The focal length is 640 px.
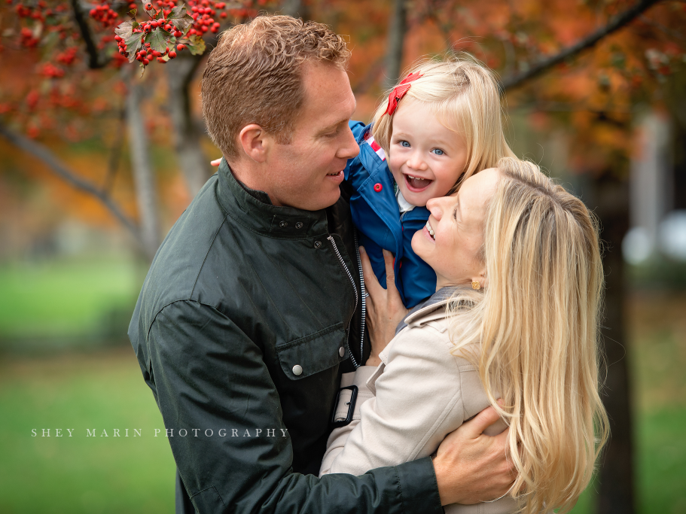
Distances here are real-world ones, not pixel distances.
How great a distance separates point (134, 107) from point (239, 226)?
6.16 feet

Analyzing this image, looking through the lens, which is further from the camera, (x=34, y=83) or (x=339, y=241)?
(x=34, y=83)

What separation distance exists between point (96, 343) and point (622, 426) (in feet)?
39.8

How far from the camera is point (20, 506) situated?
6.24m

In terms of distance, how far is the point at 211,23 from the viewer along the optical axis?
2.27m

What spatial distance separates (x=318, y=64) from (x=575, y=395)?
1.34 metres

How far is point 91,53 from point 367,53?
10.3 ft

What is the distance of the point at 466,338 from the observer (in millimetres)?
1921

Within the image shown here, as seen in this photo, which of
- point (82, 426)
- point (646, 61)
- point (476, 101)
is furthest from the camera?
point (82, 426)

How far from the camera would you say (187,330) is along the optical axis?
1.84 m

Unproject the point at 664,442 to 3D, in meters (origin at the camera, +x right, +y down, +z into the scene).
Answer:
(3.59, 2.08, 7.12)

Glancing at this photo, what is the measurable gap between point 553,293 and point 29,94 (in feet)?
10.8

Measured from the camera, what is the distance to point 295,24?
2.02 metres

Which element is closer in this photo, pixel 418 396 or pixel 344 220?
pixel 418 396

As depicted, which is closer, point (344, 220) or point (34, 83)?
point (344, 220)

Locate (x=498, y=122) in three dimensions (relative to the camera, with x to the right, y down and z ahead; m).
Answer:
(0.59, -0.51, 2.42)

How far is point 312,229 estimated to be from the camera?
2.12m

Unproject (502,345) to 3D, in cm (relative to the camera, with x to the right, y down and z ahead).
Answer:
(48, 27, 192)

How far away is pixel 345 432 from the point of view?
2.19 m

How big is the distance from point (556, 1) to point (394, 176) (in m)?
3.26

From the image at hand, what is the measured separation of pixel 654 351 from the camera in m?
10.8

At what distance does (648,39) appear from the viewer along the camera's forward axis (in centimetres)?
439

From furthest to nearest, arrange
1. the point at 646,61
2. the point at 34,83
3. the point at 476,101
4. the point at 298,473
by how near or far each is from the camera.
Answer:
the point at 34,83 > the point at 646,61 > the point at 476,101 > the point at 298,473
